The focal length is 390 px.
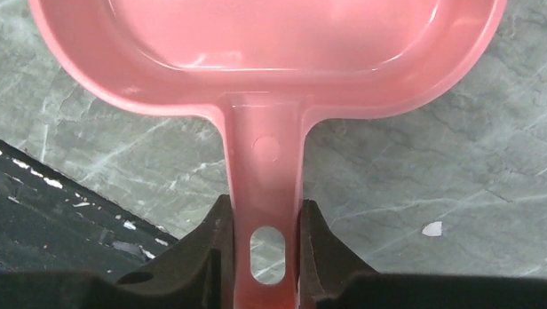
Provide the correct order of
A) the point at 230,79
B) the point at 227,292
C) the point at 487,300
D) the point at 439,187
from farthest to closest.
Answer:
the point at 439,187 → the point at 230,79 → the point at 227,292 → the point at 487,300

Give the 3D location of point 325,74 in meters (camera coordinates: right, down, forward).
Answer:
(0.019, -0.030, 0.143)

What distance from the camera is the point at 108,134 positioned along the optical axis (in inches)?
6.43

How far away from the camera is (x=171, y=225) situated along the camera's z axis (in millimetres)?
179

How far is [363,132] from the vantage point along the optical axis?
0.516 ft

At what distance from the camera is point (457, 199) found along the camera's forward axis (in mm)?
167

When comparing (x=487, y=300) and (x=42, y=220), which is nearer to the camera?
(x=487, y=300)

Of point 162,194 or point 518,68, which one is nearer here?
point 518,68

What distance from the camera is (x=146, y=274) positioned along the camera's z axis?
7.7 centimetres

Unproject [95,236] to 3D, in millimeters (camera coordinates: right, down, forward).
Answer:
(-83, 38, 182)

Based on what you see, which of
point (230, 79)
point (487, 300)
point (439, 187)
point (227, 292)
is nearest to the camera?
point (487, 300)

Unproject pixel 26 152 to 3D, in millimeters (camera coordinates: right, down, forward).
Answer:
(-106, -1, 168)

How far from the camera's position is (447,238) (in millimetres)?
175

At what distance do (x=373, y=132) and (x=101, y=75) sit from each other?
103mm

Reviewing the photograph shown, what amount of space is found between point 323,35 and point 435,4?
0.132 feet

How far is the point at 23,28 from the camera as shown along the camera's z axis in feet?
0.487

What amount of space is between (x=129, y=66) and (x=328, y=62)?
0.071 metres

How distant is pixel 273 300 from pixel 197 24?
104 mm

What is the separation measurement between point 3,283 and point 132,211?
14.9 cm

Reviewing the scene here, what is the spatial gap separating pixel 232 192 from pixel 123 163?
0.064m

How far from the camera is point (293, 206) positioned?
0.130 m

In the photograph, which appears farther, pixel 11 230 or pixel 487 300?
pixel 11 230

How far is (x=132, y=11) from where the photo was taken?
0.139 metres
